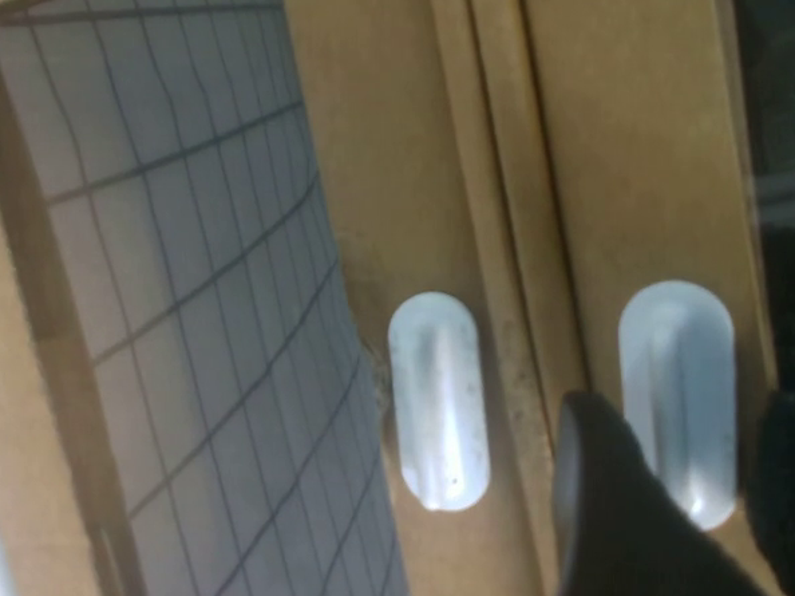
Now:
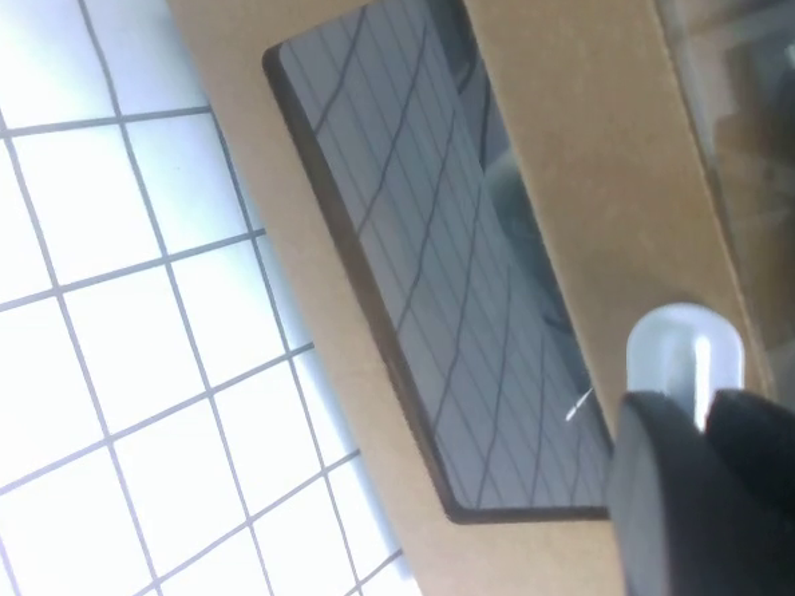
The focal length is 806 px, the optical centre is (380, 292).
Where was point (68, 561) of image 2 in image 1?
out of view
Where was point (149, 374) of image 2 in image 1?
out of view
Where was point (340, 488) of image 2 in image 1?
out of view
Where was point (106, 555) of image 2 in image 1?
out of view
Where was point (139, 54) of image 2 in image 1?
out of view
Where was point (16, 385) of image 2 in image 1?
out of view
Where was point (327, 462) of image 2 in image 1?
out of view
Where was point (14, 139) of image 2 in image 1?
out of view
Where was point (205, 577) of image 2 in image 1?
out of view
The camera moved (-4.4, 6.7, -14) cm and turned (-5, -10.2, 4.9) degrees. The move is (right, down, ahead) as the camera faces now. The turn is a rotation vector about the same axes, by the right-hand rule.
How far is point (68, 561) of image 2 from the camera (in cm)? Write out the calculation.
Same point in image 1: out of view, so can't triangulate
Depth by eye ≈ 24.3 cm
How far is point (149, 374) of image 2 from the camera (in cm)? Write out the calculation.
Same point in image 1: out of view, so can't triangulate
Depth by eye ≈ 27.5 cm
